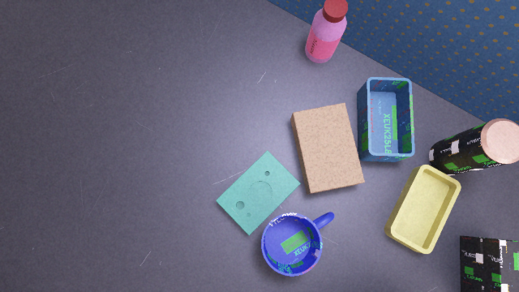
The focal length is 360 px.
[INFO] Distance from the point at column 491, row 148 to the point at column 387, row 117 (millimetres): 163
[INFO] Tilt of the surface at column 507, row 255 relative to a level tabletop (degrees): 0
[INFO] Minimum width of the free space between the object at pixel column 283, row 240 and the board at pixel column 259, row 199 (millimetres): 7
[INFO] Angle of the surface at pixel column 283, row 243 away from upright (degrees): 90
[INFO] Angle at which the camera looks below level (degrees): 79
